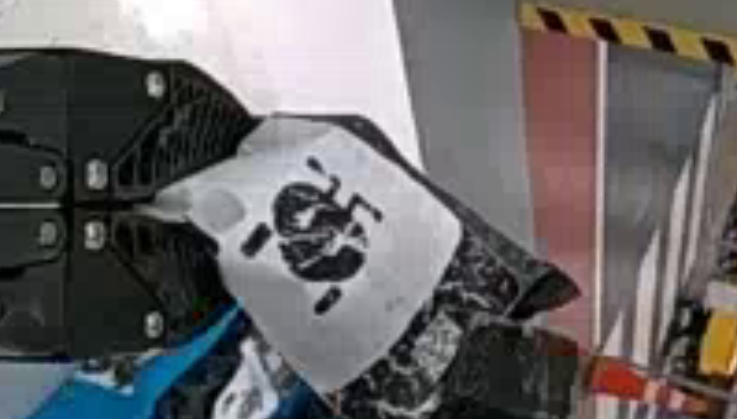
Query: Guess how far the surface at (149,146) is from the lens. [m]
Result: around 0.222 metres
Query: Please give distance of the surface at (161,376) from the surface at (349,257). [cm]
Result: around 21.8 centimetres
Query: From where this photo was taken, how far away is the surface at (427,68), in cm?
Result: around 231.6 centimetres
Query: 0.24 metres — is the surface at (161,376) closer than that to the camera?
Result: no
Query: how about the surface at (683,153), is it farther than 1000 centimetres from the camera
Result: no
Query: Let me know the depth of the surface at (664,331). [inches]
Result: around 289.0 inches
